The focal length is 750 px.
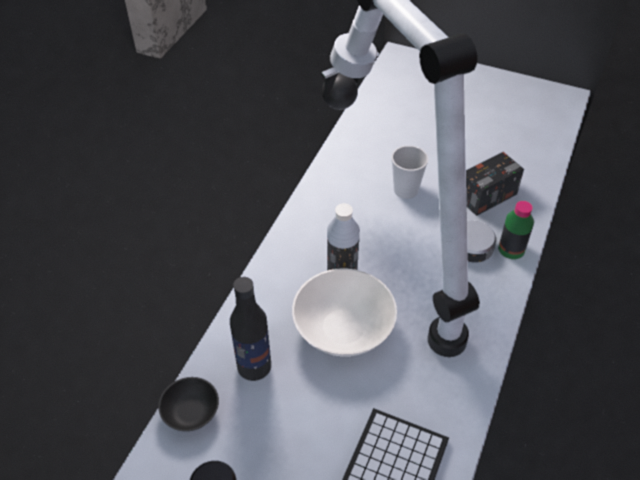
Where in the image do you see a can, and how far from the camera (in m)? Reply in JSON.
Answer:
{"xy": [480, 241], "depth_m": 1.430}

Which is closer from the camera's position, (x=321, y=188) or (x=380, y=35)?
(x=321, y=188)

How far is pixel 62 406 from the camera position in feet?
6.357

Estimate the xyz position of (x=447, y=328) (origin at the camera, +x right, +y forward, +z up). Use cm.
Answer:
(21.5, 126.1, -14.9)

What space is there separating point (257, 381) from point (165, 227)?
116.6 centimetres

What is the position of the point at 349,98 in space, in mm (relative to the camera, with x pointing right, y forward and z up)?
(53, 1354, 256)

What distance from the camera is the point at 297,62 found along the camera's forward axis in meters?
2.897

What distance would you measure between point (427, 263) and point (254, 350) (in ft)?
1.357

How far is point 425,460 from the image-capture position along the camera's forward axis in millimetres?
1162

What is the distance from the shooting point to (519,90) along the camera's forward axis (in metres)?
1.785

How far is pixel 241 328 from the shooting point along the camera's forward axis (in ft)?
3.819

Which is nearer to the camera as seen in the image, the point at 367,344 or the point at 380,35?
the point at 367,344

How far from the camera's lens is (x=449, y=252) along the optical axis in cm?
115.5

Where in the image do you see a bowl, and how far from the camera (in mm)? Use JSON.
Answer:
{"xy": [188, 404], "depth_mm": 1241}

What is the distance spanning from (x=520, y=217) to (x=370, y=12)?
0.467 meters

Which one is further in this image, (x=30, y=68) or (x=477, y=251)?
(x=30, y=68)

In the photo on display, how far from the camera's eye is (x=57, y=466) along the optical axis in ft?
6.008

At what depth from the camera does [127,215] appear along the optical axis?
2375 mm

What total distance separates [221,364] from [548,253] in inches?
51.58
